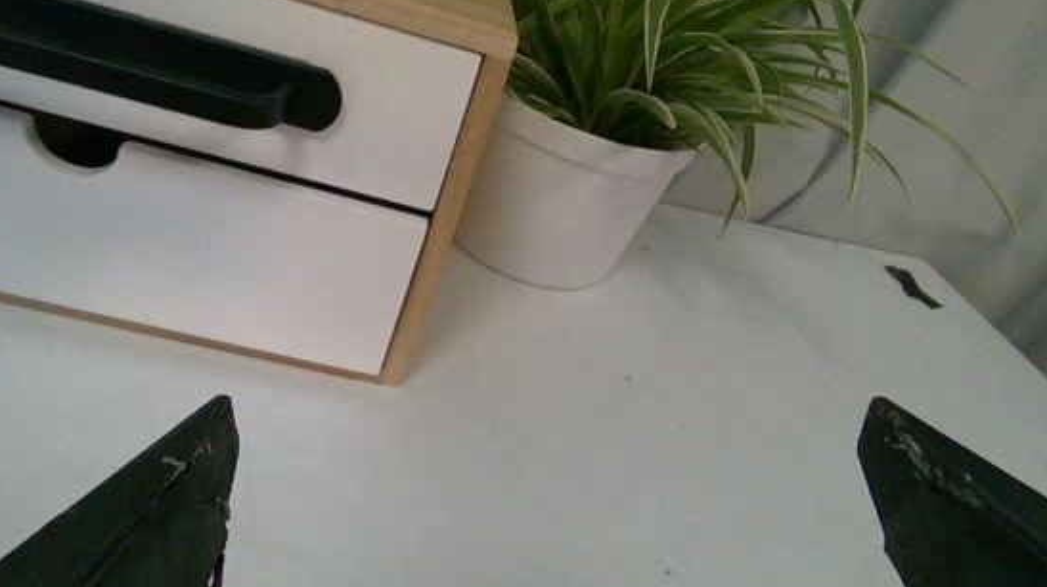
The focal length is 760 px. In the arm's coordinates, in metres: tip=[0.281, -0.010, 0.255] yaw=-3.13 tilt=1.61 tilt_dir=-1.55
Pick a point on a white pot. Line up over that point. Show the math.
White pot: pixel (561, 197)
Where the gripper would land: below the picture
Gap right in the picture ≈ 0.086 m
Gap up in the picture ≈ 0.376 m
Picture right, in the arm's axes = (cos(yaw), sin(yaw)) = (cos(-3.13), sin(-3.13)) = (-1.000, -0.012)
Picture up, in the arm's axes = (-sin(yaw), cos(yaw)) = (0.012, -1.000)
Move = gap right × picture right + gap up × picture up = 0.086 × (-1.000, -0.012) + 0.376 × (0.012, -1.000) = (-0.081, -0.377) m
New position = tip + move = (0.281, -0.010) + (-0.081, -0.377) = (0.200, -0.387) m
Distance to move = √((-0.081)² + (-0.377)²) = 0.386 m
Already lined up (within 0.02 m)? 0.386 ≥ 0.02, so no
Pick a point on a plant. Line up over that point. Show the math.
Plant: pixel (690, 0)
Where the gripper would land: below the picture
Gap right in the picture ≈ 0.110 m
Gap up in the picture ≈ 0.353 m
Picture right, in the arm's axes = (cos(yaw), sin(yaw)) = (cos(-3.13), sin(-3.13)) = (-1.000, -0.012)
Picture up, in the arm's axes = (-sin(yaw), cos(yaw)) = (0.012, -1.000)
Move = gap right × picture right + gap up × picture up = 0.110 × (-1.000, -0.012) + 0.353 × (0.012, -1.000) = (-0.106, -0.354) m
New position = tip + move = (0.281, -0.010) + (-0.106, -0.354) = (0.175, -0.364) m
Distance to move = √((-0.106)² + (-0.354)²) = 0.370 m
Already lined up (within 0.02 m)? 0.370 ≥ 0.02, so no
